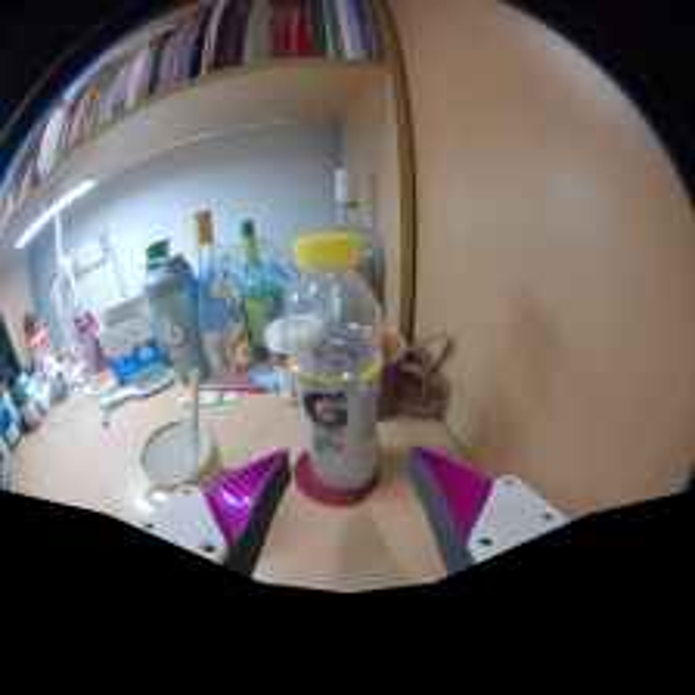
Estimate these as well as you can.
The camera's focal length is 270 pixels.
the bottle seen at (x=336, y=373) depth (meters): 0.17
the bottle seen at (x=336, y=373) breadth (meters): 0.06
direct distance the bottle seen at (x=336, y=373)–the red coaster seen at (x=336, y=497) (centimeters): 16
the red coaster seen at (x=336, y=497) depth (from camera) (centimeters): 25
